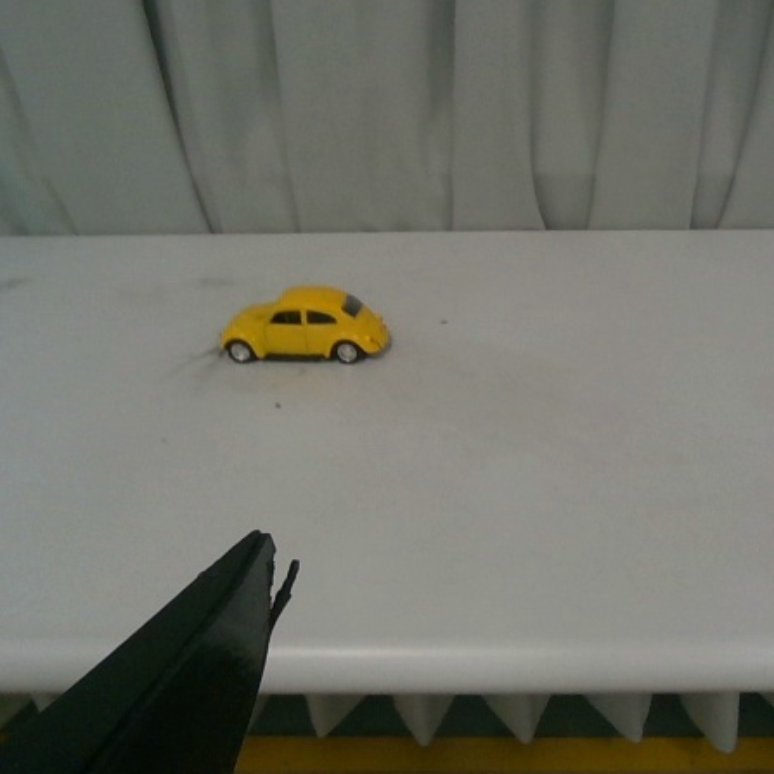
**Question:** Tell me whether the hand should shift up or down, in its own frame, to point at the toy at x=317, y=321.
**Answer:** down

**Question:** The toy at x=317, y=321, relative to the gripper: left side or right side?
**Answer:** left

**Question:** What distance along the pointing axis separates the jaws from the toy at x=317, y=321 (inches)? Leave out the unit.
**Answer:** 14.2

